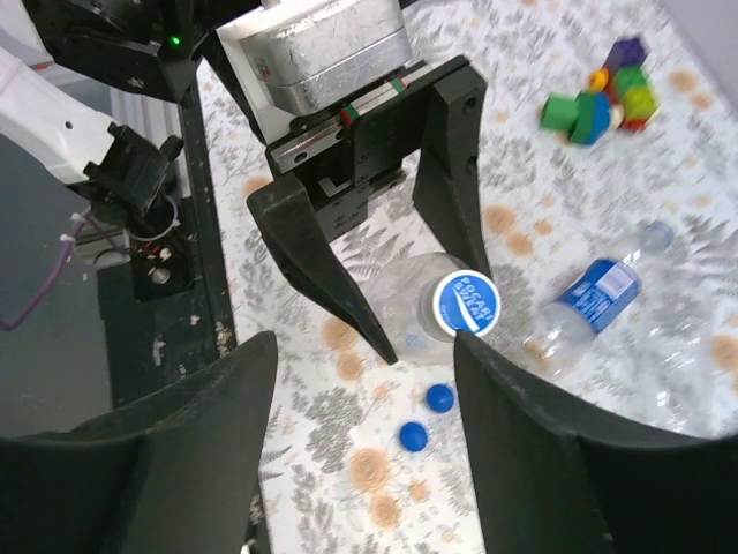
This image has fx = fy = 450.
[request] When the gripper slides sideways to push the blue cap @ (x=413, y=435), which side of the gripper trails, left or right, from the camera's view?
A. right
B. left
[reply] B
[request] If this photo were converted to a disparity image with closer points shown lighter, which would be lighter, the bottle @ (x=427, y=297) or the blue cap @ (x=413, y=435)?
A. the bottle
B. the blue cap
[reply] A
